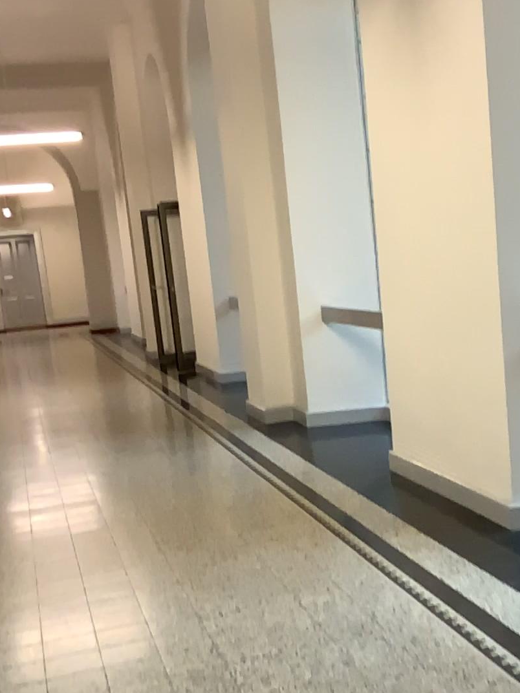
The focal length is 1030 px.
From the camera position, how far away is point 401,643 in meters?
3.60

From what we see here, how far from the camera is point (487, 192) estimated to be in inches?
184

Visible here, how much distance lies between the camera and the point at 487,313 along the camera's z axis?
473 centimetres

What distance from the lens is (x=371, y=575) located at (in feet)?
14.4

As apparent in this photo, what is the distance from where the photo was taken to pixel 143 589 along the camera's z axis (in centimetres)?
452

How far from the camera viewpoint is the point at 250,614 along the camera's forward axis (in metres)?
4.07

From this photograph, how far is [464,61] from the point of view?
4851 millimetres
